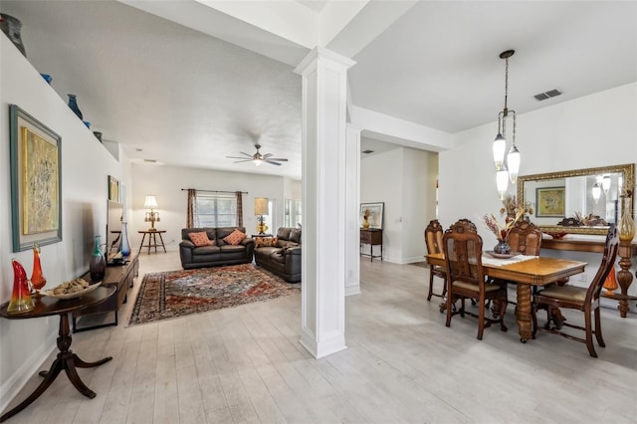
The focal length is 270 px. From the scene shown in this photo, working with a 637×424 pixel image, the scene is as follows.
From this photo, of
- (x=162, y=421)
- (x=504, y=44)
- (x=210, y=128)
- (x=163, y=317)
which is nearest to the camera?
(x=162, y=421)

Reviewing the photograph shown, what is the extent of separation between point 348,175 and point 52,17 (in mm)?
3268

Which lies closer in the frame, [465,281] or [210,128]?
[465,281]

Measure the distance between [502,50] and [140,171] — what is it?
901cm

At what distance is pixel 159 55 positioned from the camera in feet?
8.39

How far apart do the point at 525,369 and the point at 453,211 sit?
359cm

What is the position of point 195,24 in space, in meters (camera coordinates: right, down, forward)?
(-0.87, -1.32, 1.87)

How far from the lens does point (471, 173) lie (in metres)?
4.88

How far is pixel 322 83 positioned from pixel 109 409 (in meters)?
2.64

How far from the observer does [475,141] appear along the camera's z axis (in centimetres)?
481

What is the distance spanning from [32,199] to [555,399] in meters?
3.84

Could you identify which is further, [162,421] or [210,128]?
[210,128]

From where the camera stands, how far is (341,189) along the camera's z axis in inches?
91.0

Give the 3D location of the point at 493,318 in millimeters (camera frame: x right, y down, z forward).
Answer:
(1943, 1190, 2949)

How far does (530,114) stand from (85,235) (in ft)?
21.6

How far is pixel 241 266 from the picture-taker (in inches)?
227

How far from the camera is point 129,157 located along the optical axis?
7004mm

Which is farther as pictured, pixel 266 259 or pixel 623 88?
pixel 266 259

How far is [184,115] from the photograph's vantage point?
13.5ft

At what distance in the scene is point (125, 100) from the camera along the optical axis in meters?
3.56

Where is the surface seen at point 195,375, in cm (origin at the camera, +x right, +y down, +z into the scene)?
(-89, 118, 191)

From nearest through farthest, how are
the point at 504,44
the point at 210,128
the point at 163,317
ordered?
1. the point at 504,44
2. the point at 163,317
3. the point at 210,128

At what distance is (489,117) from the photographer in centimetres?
433
